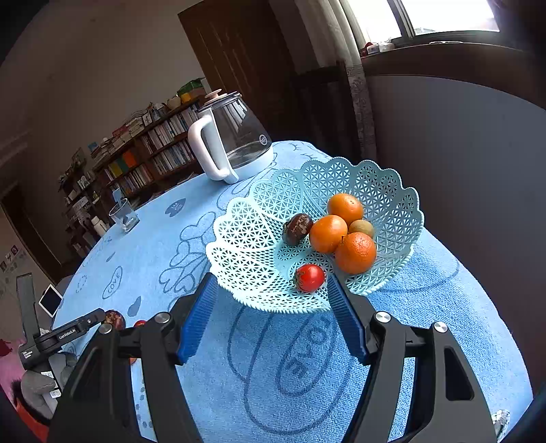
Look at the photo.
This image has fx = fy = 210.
[request] How far is point (131, 106) from me, looking through this camera (cm)? Digits only.
[reply] 156.7
[request] How far off is the basket at (246, 239) from whoever took this picture (cm)? Digits only.
[reply] 25.1
[request] Going by depth from the camera, is the tomato at (310, 278) the nearer one relative to point (156, 136)?
[reply] Yes.
[request] How far is the dark fruit at (297, 228) to the small brownish fruit at (362, 228) (cm)? Digits only.
[reply] 6.7
[request] Is distance camera to the dark fruit at (297, 228) smaller than 10 cm?
[reply] No.
[request] the small brownish fruit at (362, 228) further from lens than point (99, 187)
[reply] No.
[request] what depth is point (358, 88) at
Use cm. Digits only.
[reply] 84.0
